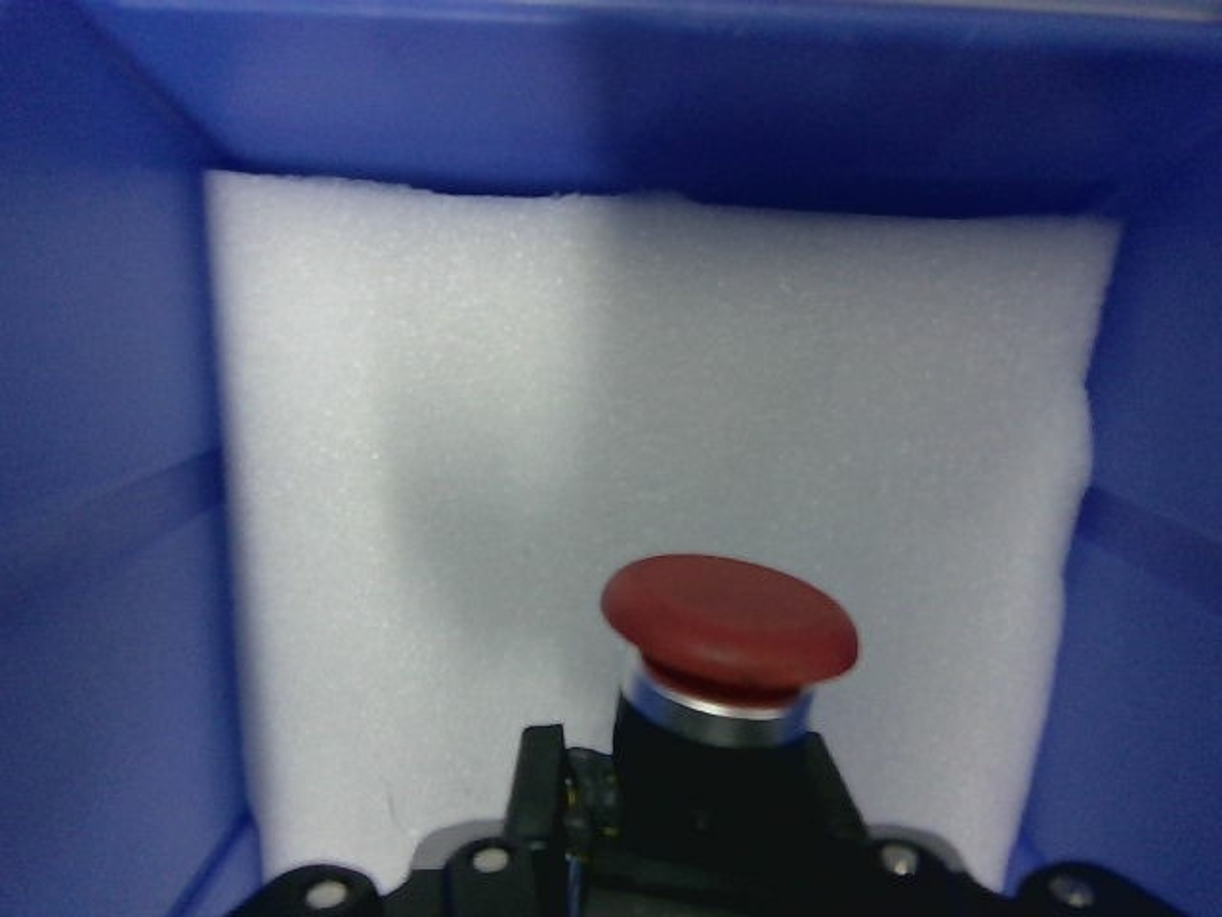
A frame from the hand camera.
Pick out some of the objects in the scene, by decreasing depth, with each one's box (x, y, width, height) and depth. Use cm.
1. white foam sheet: [208, 174, 909, 714], 17.8 cm
2. blue plastic bin: [0, 0, 1222, 915], 15.2 cm

